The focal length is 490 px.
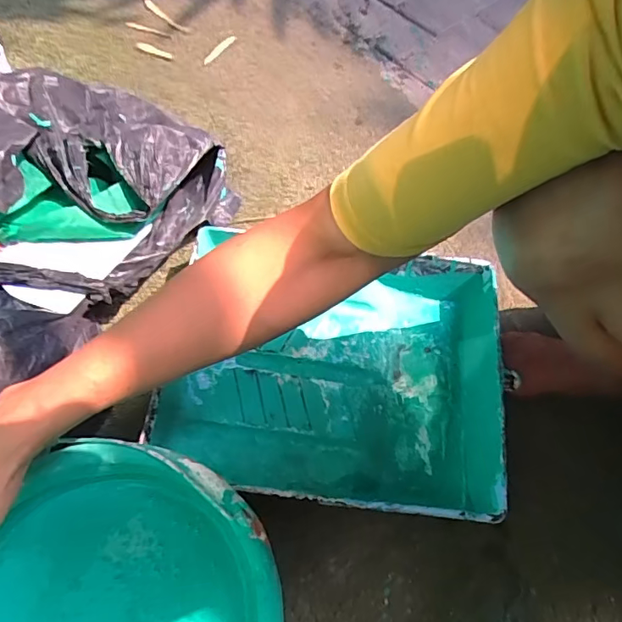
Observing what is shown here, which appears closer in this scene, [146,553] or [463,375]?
[146,553]

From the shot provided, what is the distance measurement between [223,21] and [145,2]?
143mm

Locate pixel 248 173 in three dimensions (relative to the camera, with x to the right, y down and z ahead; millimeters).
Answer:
(-84, -185, 720)

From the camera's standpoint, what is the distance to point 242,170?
72.2 centimetres

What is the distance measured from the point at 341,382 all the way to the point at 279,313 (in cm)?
22.1

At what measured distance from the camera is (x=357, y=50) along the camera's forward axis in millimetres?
894

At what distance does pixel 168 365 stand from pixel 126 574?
0.564 feet

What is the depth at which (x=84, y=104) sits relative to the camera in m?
0.615

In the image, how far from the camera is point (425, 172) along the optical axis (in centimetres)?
25.5

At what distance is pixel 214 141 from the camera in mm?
646

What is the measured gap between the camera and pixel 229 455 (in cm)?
47.2

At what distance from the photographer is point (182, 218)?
2.126 ft

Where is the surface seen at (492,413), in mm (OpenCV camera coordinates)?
(185, 106, 483)

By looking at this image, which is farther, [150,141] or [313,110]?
[313,110]

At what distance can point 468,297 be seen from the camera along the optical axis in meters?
0.594

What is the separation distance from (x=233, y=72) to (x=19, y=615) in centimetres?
79.1

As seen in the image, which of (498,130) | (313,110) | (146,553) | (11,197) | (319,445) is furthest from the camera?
(313,110)

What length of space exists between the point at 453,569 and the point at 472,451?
11.9cm

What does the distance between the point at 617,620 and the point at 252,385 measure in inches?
16.85

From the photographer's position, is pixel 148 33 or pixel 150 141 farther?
pixel 148 33

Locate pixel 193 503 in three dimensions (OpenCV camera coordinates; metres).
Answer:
(-0.091, 0.152, 0.373)

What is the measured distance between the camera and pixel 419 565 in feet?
1.501

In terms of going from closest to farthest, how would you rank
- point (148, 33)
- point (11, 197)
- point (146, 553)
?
1. point (146, 553)
2. point (11, 197)
3. point (148, 33)
